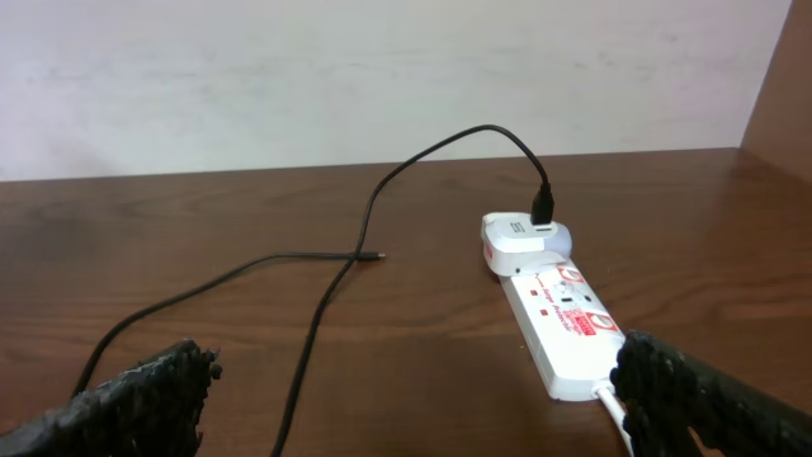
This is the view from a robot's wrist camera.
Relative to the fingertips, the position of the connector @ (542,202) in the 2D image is higher.
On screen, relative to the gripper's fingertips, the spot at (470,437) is lower.
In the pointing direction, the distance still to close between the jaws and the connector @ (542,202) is 0.250 m.
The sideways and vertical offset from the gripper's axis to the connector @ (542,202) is 0.115 m right and 0.053 m down.
